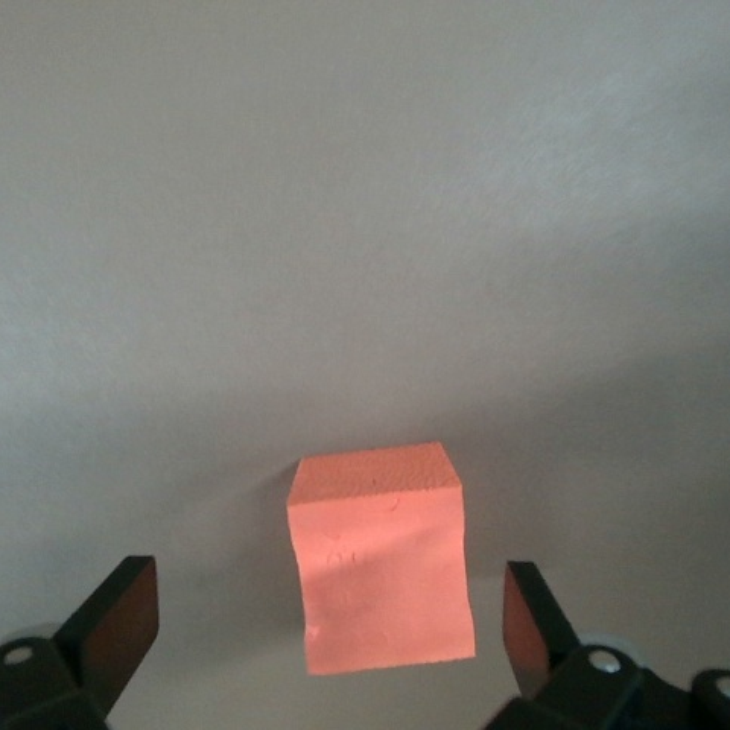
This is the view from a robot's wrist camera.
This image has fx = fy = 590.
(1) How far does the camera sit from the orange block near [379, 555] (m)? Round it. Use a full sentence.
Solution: In camera coordinates, the orange block near [379, 555] has a depth of 0.19m.
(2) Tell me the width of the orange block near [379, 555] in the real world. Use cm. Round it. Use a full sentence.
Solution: A grasp on the orange block near [379, 555] requires a jaw opening of about 5cm.
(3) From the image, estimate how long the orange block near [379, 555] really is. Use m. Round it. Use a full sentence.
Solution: From one end to the other, the orange block near [379, 555] is roughly 0.08m.
